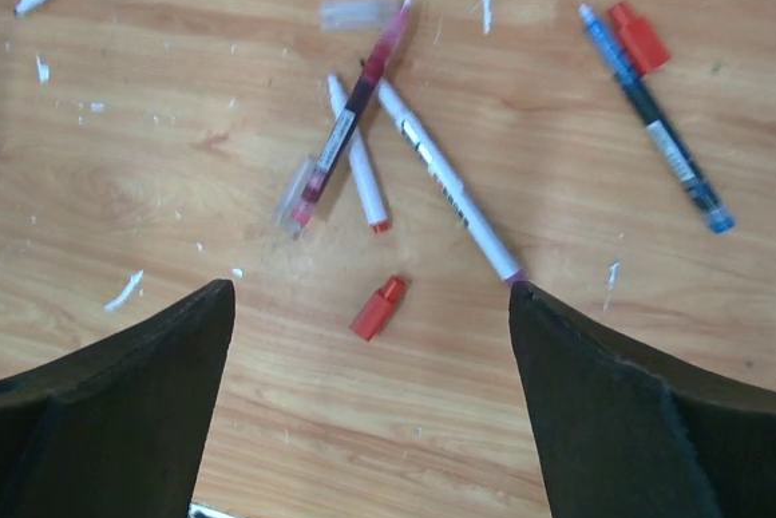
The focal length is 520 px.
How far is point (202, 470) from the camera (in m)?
0.29
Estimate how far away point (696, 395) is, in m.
0.07
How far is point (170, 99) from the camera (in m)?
0.28
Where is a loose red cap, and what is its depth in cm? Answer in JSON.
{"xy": [379, 308], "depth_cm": 25.6}
